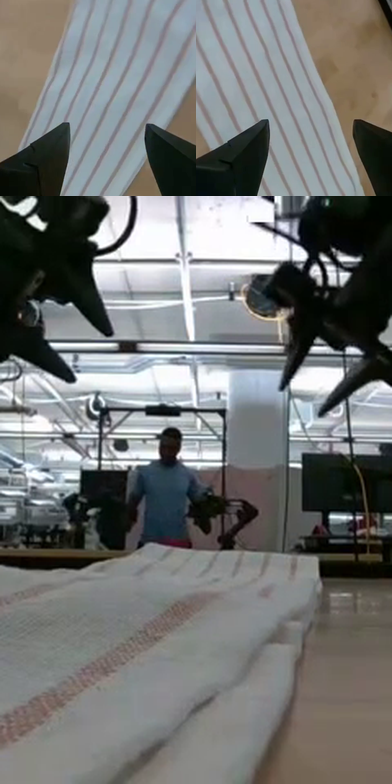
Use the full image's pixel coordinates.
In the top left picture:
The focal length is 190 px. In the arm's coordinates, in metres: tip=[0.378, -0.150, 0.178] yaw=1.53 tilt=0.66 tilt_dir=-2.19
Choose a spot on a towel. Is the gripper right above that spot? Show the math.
Towel: pixel (136, 69)
Going straight down, the gripper lands at: (168, 109)
Offset right in the picture ≈ -0.045 m
Offset up in the picture ≈ 0.059 m
Picture right, in the arm's axes = (cos(yaw), sin(yaw)) = (cos(1.53), sin(1.53)) = (0.041, 0.999)
Picture up, in the arm's axes = (-sin(yaw), cos(yaw)) = (-0.999, 0.041)
Move = offset right * picture right + offset up * picture up = -0.045 * (0.041, 0.999) + 0.059 * (-0.999, 0.041) = (-0.061, -0.043) m
New position = tip + move = (0.378, -0.150) + (-0.061, -0.043) = (0.317, -0.193) m
Length of the move = sqrt((-0.061)^2 + (-0.043)^2) = 0.075 m
Lined up (within 0.02 m)? 0.075 >= 0.02, so no
